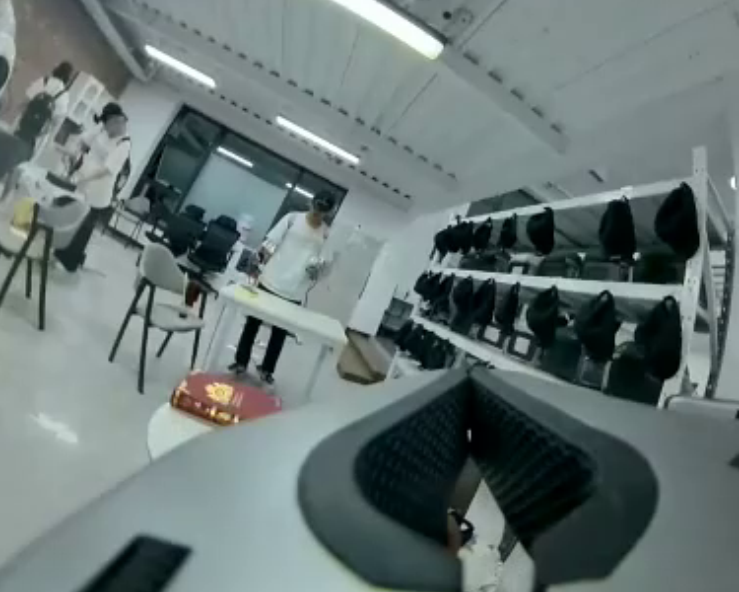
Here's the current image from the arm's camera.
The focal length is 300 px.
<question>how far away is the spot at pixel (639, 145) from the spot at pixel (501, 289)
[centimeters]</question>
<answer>178.9</answer>
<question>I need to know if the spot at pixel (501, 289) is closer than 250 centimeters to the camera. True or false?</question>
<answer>True.</answer>
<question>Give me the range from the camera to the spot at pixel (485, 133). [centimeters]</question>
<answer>245.2</answer>
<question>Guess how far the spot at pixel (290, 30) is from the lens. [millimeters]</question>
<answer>2177</answer>
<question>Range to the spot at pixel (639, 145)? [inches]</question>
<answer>59.8</answer>
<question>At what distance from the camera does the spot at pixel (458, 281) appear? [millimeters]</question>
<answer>1975</answer>
